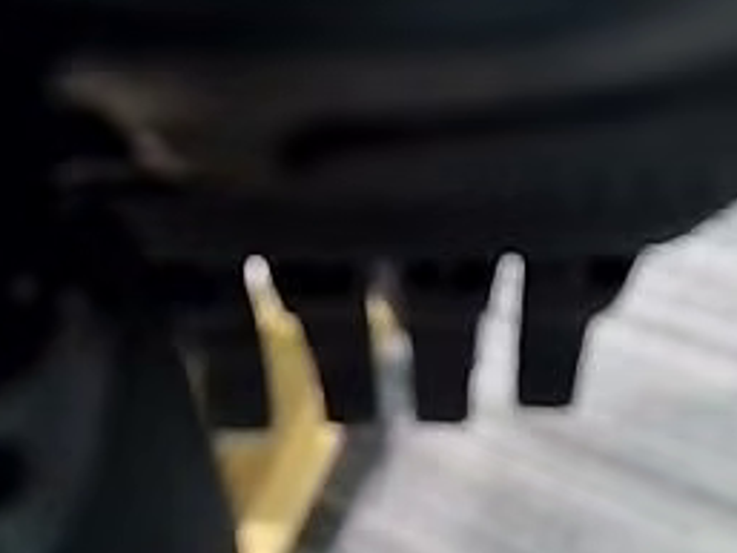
Prompt: Please give distance of point (x=394, y=457) from point (x=701, y=53). Give it in mm.
Response: Around 591 millimeters

Prompt: Please give distance of point (x=540, y=457) from point (x=589, y=164). Give it in mm.
Response: Around 546 millimeters

Prompt: Please give distance of point (x=474, y=10) from point (x=546, y=224). Give it in mm.
Response: Around 20 millimeters

Prompt: Check: point (x=394, y=457) nearer than 2000 millimeters to camera? Write 1 for yes and 0 for no.
Response: 1

Prompt: Does the camera see point (x=609, y=181) from a shorter distance than point (x=540, y=457)? Write 1 for yes and 0 for no.
Response: 1

Prompt: Tell me the distance from the viewpoint to point (x=546, y=224). Give it in mm.
Response: Around 72 millimeters

Prompt: Along the viewing direction, how far away is point (x=474, y=10)? Give it in mm.
Response: Around 59 millimeters

Prompt: the depth at point (x=701, y=53)? Give it in mm.
Response: Around 69 millimeters

